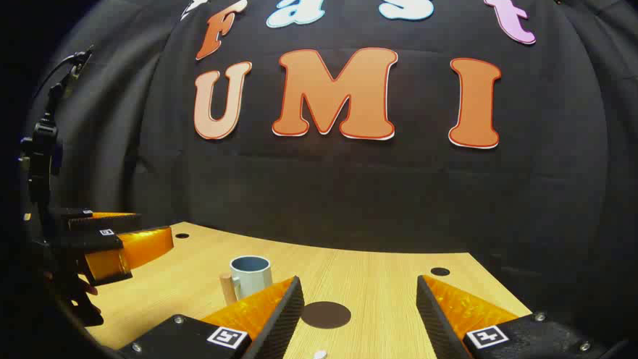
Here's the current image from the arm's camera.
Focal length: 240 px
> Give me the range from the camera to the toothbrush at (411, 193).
not in the image
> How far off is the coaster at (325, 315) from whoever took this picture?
approx. 338 mm
